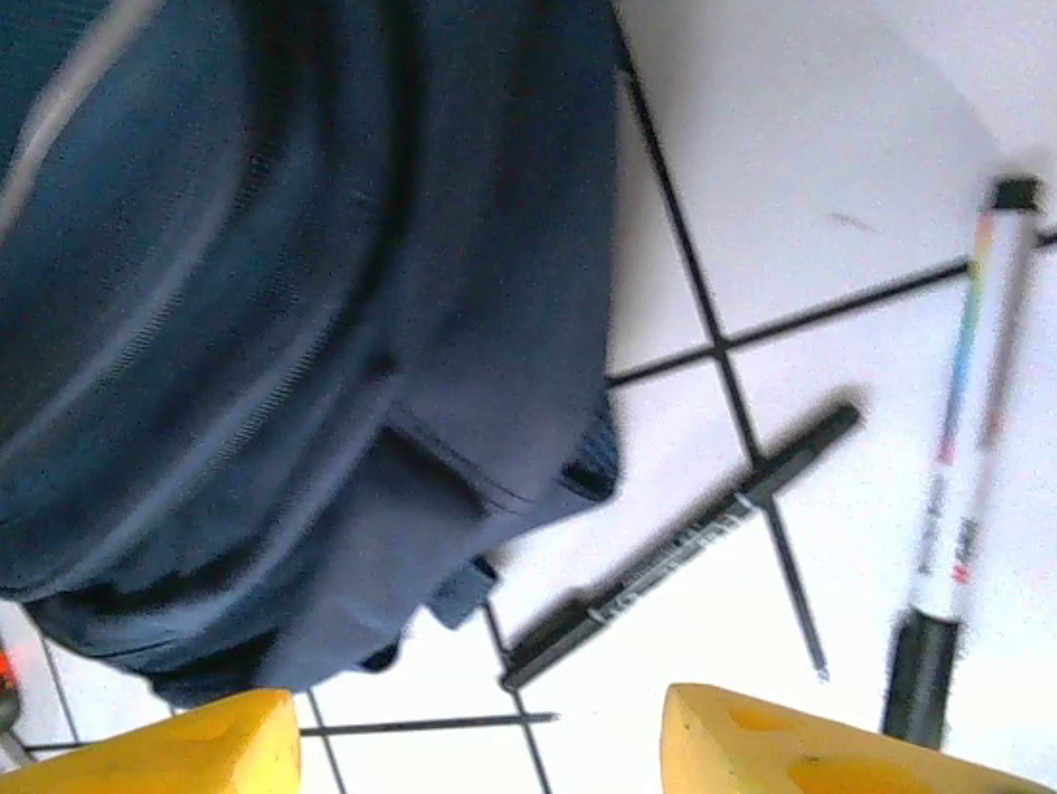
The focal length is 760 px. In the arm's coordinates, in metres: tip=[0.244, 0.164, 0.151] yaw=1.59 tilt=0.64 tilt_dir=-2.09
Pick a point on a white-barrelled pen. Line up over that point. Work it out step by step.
White-barrelled pen: pixel (961, 442)
Going straight down, the gripper lands at: (742, 507)
Error right in the image ≈ 0.048 m
Error up in the image ≈ 0.021 m
Image right, in the arm's axes = (cos(yaw), sin(yaw)) = (cos(1.59), sin(1.59)) = (-0.019, 1.000)
Image up, in the arm's axes = (-sin(yaw), cos(yaw)) = (-1.000, -0.019)
Move = error right × image right + error up × image up = 0.048 × (-0.019, 1.000) + 0.021 × (-1.000, -0.019) = (-0.022, 0.048) m
Target = tip + move = (0.244, 0.164) + (-0.022, 0.048) = (0.222, 0.212) m
Length of the move = √((-0.022)² + 0.048²) = 0.053 m
Already lined up (within 0.02 m)? 0.053 ≥ 0.02, so no
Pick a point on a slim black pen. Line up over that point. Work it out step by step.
Slim black pen: pixel (682, 544)
Going straight down, the gripper lands at: (742, 507)
Error right in the image ≈ -0.016 m
Error up in the image ≈ -0.012 m
Image right, in the arm's axes = (cos(yaw), sin(yaw)) = (cos(1.59), sin(1.59)) = (-0.019, 1.000)
Image up, in the arm's axes = (-sin(yaw), cos(yaw)) = (-1.000, -0.019)
Move = error right × image right + error up × image up = -0.016 × (-0.019, 1.000) + (-0.012) × (-1.000, -0.019) = (0.012, -0.016) m
Target = tip + move = (0.244, 0.164) + (0.012, -0.016) = (0.256, 0.148) m
Length of the move = √(0.012² + (-0.016)²) = 0.02000 m
Already lined up (within 0.02 m)? 0.02000 ≥ 0.02, so no
